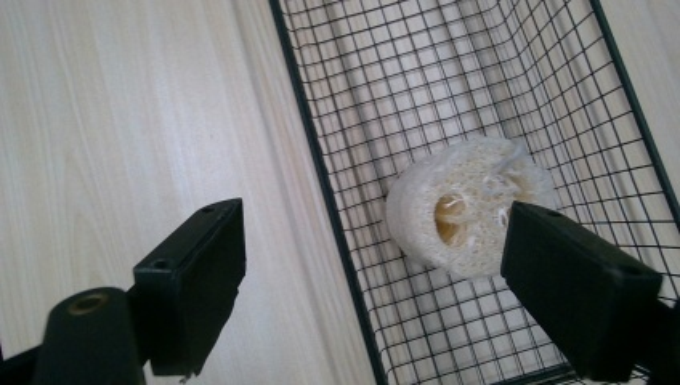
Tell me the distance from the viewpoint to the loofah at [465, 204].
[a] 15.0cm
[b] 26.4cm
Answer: a
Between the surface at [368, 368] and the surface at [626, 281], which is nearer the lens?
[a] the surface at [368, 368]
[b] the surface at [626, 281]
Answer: b
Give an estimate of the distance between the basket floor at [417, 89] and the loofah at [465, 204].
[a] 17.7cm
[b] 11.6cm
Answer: b
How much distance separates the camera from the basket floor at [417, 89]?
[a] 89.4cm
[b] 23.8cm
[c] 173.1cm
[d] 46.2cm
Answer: b
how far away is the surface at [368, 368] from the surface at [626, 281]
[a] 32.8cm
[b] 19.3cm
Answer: b
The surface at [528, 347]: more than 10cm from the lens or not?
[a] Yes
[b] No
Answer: a
